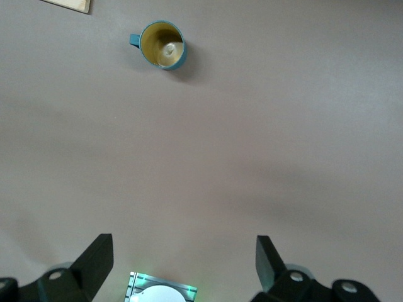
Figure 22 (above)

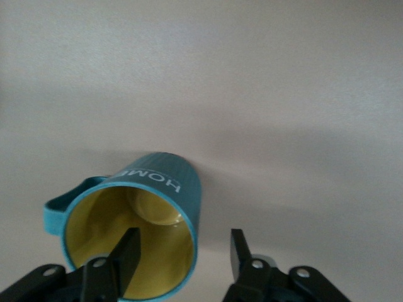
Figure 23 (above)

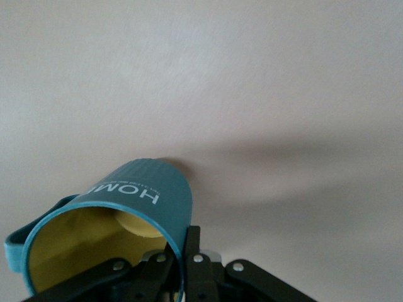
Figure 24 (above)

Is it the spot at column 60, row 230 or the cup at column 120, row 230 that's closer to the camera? The nearer one is the spot at column 60, row 230.
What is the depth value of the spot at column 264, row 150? I'd say 8.7 inches.
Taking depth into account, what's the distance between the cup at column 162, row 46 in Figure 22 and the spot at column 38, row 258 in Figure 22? I'd say 26.6 inches.
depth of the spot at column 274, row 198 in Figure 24 The camera is 9.0 inches from the spot at column 274, row 198 in Figure 24.
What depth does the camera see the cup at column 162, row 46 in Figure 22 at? Estimated at 21.0 inches.
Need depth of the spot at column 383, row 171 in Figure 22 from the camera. I'd estimate 23.3 inches.
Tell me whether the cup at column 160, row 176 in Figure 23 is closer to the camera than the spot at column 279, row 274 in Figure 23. nope
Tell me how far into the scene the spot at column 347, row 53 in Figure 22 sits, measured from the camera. Close to 20.6 inches.
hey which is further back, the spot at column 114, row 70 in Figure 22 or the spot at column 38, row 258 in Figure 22 That's the spot at column 38, row 258 in Figure 22.
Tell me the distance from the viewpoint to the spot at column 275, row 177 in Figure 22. Estimated at 23.7 inches.
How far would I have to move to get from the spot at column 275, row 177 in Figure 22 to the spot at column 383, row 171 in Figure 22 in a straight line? Just about 10.3 inches.
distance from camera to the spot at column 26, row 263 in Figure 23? The spot at column 26, row 263 in Figure 23 sits about 10.4 inches away.
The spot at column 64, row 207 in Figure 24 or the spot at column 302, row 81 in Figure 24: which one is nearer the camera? The spot at column 64, row 207 in Figure 24, I think.
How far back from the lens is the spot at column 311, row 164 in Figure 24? It's roughly 8.6 inches from the lens.
